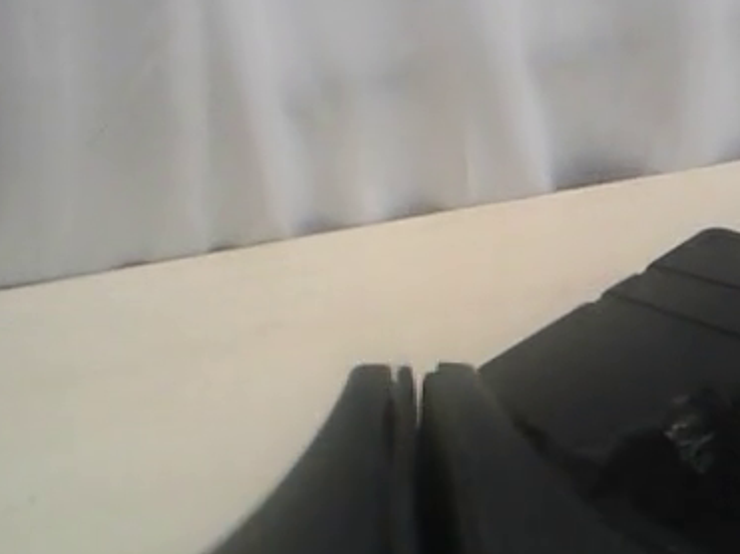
I'm trying to figure out if the point at (126, 270) or the point at (423, 297) is closer to the camera. Which? Format: JSON -> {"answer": "point at (423, 297)"}
How far is the point at (643, 44) from me, looking through this camera? Answer in cm. Format: JSON -> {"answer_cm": 70.6}
So how far is the point at (284, 78) from the point at (643, 44)? Answer in cm. Format: JSON -> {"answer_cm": 26.6}
How much distance lies between the point at (286, 62) and the point at (503, 90), point to point? Answer in cm. Format: JSON -> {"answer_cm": 15.8}
